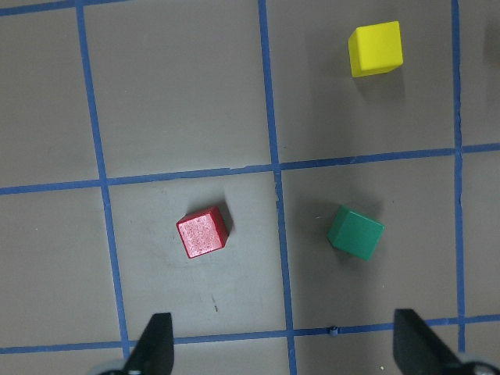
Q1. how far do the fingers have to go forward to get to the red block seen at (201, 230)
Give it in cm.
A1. 29.3 cm from the fingertips.

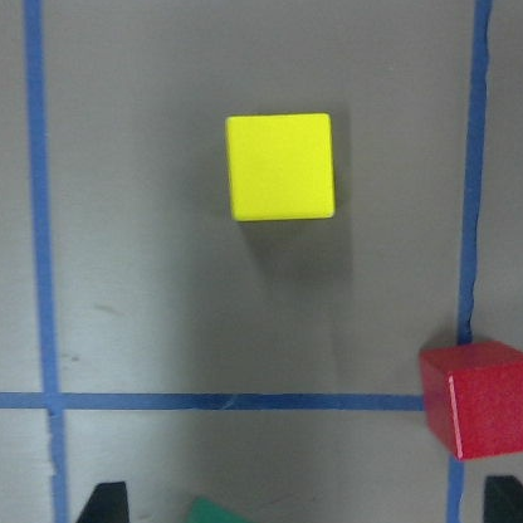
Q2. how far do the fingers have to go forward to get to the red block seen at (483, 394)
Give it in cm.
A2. 13.6 cm from the fingertips.

